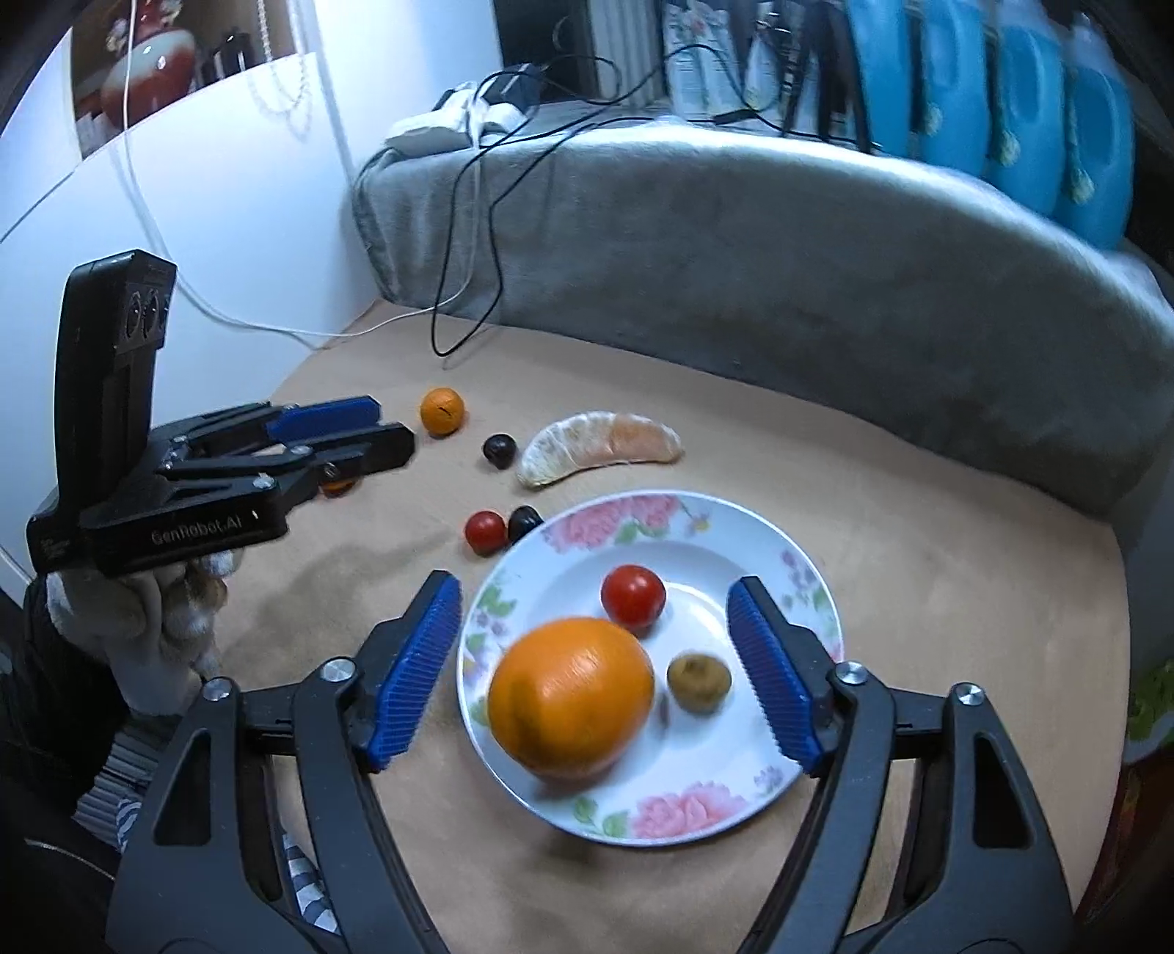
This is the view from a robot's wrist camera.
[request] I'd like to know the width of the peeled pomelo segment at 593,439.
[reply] 0.037 m.
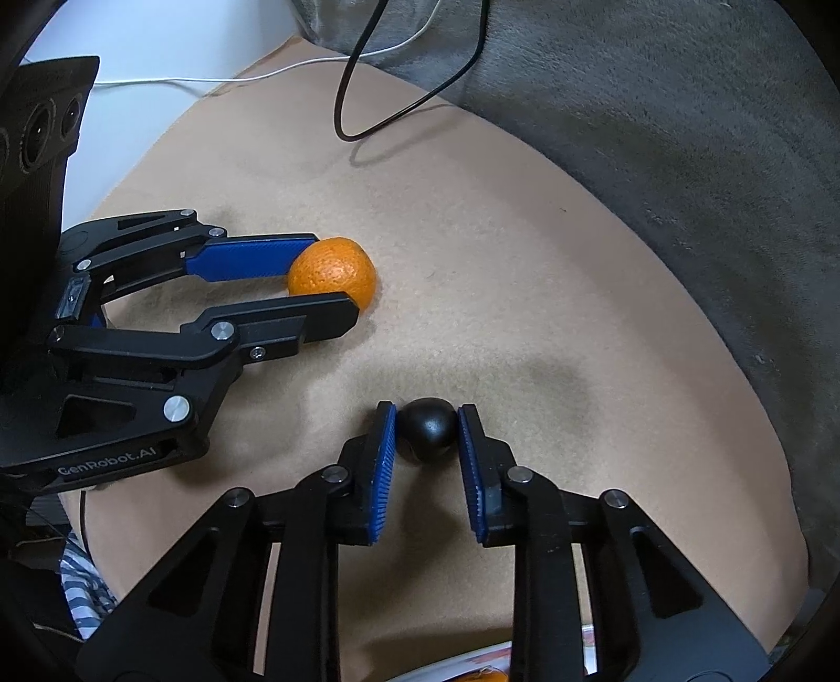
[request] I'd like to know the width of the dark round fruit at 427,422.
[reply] 0.021 m.
